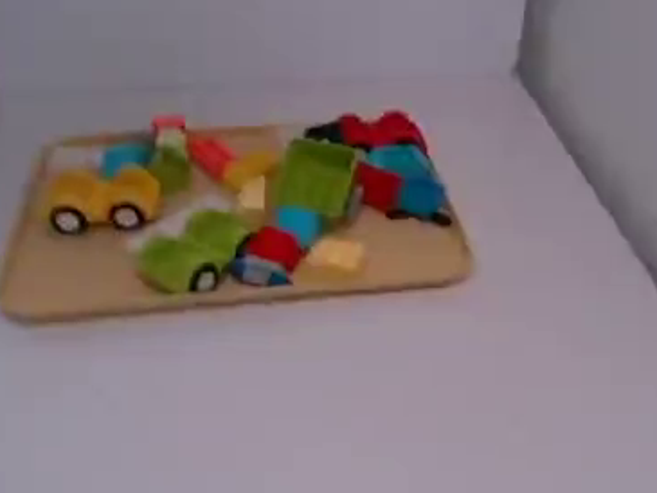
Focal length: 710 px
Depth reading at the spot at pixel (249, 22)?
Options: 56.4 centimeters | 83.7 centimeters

83.7 centimeters

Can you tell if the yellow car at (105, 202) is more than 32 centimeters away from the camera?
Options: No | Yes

Yes

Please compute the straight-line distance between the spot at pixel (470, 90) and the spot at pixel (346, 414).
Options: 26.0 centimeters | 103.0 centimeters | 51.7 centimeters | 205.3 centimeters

51.7 centimeters

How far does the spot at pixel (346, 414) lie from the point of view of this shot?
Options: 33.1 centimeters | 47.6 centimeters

47.6 centimeters

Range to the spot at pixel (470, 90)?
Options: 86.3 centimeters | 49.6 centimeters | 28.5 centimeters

86.3 centimeters

